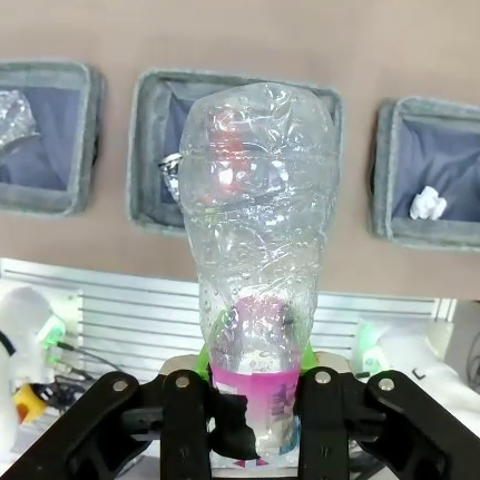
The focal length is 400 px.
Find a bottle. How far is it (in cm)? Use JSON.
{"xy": [258, 244], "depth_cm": 10.2}
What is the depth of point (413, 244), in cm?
55.4
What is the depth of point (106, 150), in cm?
59.5
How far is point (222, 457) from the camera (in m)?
0.111
